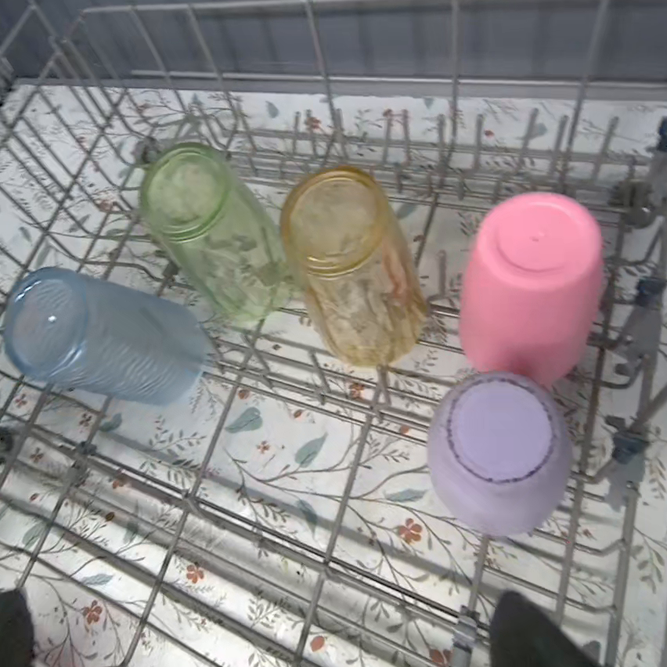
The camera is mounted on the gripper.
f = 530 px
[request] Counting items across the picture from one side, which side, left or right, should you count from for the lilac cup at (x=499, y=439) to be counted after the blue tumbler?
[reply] Left
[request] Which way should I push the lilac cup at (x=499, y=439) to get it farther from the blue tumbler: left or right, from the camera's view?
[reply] Right
